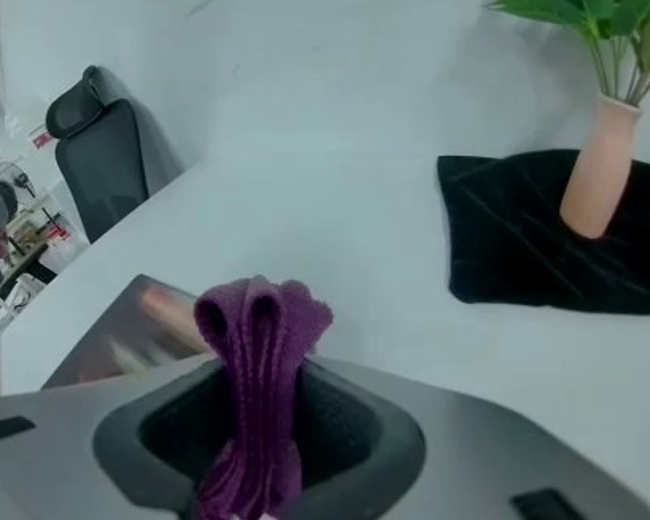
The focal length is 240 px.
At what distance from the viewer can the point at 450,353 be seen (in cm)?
16.4

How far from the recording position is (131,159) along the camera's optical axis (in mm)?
523

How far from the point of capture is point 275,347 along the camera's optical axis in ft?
0.303

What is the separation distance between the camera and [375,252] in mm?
234

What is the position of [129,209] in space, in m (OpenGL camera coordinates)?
(-0.641, 0.160, -0.617)

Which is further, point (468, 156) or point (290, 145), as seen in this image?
point (290, 145)

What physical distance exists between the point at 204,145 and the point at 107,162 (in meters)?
0.406

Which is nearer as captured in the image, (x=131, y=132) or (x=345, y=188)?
(x=345, y=188)

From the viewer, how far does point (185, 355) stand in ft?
0.559

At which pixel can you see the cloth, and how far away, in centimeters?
(259,342), 9.2 centimeters

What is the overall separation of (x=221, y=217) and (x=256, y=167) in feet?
0.476

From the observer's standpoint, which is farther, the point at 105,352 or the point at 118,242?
the point at 118,242

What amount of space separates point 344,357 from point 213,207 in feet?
0.950

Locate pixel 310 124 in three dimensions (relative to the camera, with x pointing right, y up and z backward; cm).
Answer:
(-1.7, 22.6, -36.8)

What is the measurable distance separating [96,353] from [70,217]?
55.78 inches

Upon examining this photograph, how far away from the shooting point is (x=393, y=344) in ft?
0.575

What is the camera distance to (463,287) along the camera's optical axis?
0.622 ft

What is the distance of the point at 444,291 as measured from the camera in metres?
0.197
